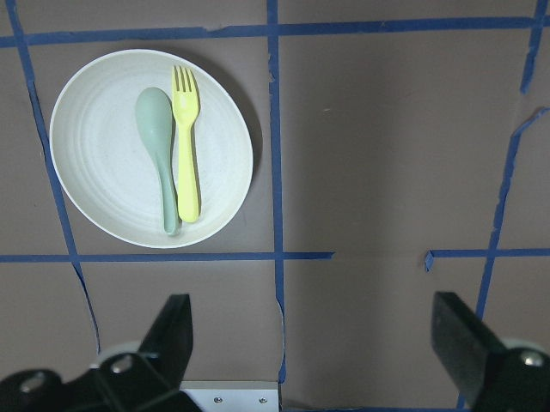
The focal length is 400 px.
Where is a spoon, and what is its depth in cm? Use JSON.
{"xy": [153, 109], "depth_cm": 38.4}
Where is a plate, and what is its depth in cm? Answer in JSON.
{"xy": [106, 172], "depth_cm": 41.8}
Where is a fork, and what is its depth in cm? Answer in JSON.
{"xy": [184, 85], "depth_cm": 37.7}
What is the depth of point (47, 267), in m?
0.472
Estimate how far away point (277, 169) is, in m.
0.418
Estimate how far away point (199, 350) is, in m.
0.514
